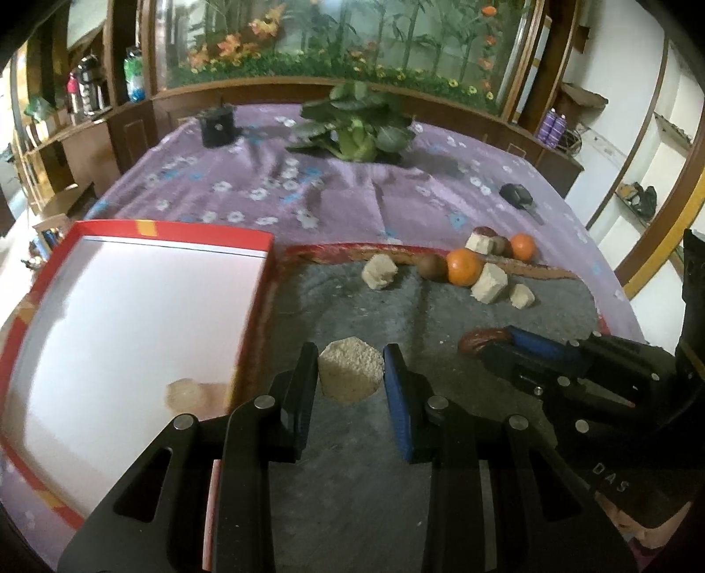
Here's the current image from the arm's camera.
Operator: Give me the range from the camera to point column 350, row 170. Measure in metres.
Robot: 0.337
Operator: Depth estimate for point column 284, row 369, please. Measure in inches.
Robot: 6.5
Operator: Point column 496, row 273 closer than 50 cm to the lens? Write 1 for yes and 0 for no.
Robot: 1
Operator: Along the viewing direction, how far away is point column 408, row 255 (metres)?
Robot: 0.241
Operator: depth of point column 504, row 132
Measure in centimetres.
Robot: 111.1
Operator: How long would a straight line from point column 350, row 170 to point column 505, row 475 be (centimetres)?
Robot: 35.5
